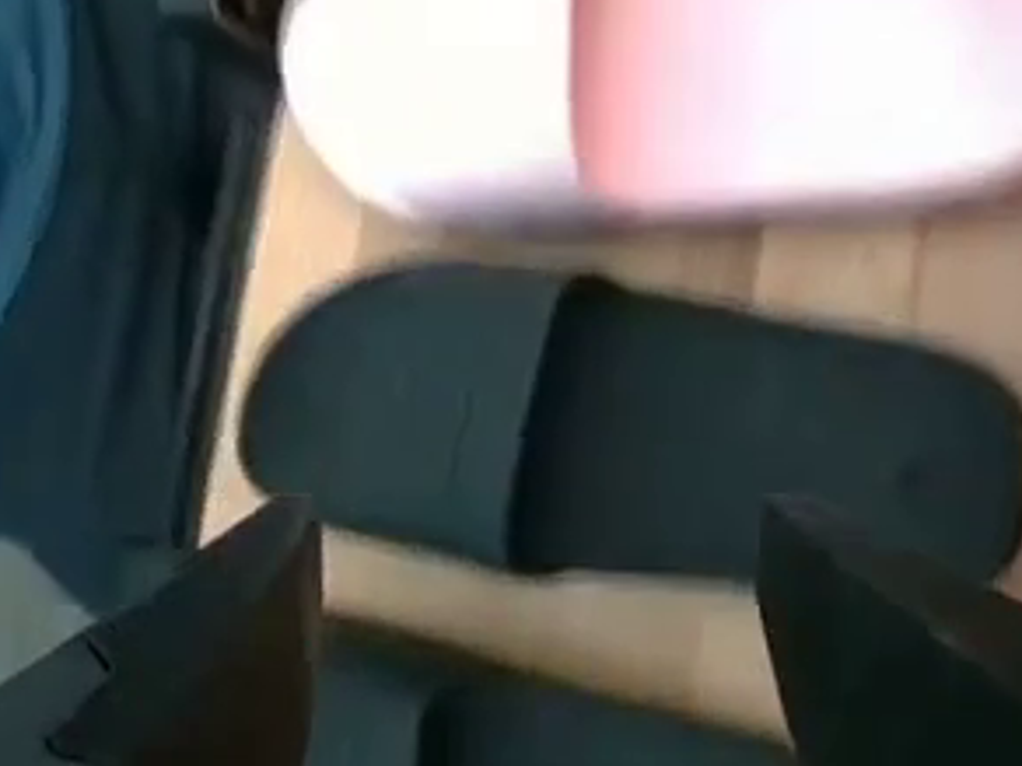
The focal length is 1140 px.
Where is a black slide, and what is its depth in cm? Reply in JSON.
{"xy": [530, 421], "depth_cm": 31.0}
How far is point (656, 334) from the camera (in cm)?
33.1
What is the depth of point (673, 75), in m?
0.338
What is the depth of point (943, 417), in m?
0.302
